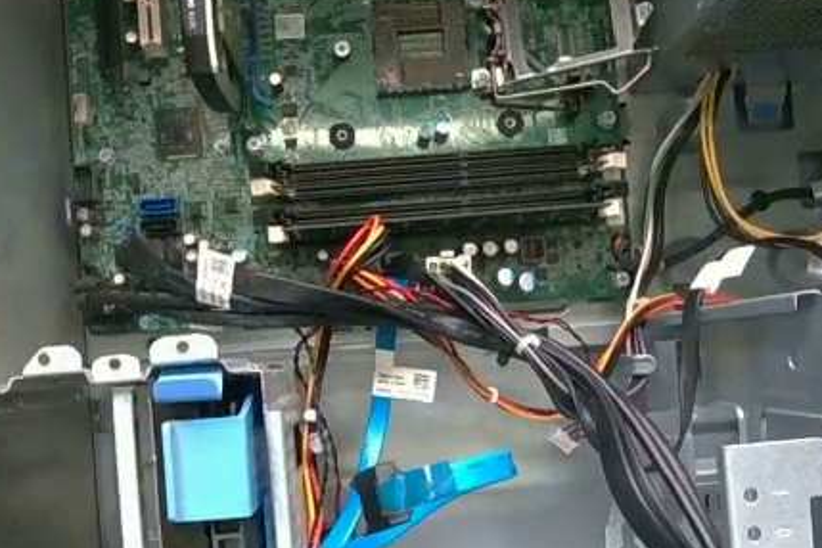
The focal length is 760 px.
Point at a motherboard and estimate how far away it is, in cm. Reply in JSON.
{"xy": [305, 58], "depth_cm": 33.9}
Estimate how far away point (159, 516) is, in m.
0.20
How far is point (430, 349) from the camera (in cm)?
34.7
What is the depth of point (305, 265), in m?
0.34
